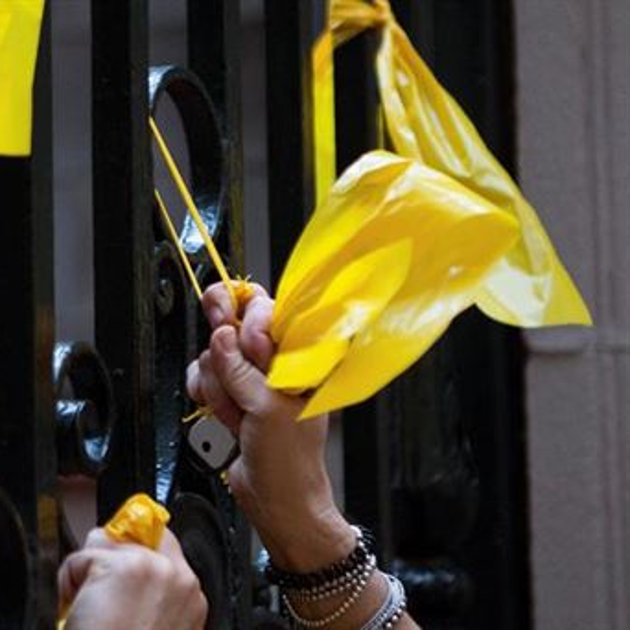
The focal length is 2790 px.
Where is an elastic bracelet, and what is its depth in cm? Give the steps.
Location: (328, 571)
Edge pixels: (275, 584), (371, 551)
Apparent size = √((371 − 275)² + (584 − 551)²) = 102 px
Physical size ≈ 5.8 cm
Depth = focal length × physical size ÷ apparent size = 2790 × 5.8 ÷ 102 = 158.6 cm
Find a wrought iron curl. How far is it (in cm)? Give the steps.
Location: (81, 409)
Edge pixels: (78, 341), (85, 474)
Apparent size = √((85 − 78)² + (474 − 341)²) = 133 px
Physical size ≈ 6.9 cm
Depth = focal length × physical size ÷ apparent size = 2790 × 6.9 ÷ 133 = 144.7 cm
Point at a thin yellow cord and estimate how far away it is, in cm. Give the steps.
Location: (194, 210)
Edge pixels: (150, 118), (238, 304)
Apparent size = √((238 − 150)² + (304 − 118)²) = 206 px
Physical size ≈ 11.4 cm
Depth = focal length × physical size ÷ apparent size = 2790 × 11.4 ÷ 206 = 154.4 cm
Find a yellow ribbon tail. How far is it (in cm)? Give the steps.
Location: (483, 174)
Edge pixels: (384, 37), (560, 321)
Apparent size = √((560 − 384)² + (321 − 37)²) = 334 px
Physical size ≈ 20.3 cm
Depth = focal length × physical size ÷ apparent size = 2790 × 20.3 ÷ 334 = 169.6 cm
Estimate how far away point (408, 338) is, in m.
1.380
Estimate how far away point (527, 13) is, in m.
2.003
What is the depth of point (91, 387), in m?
1.465
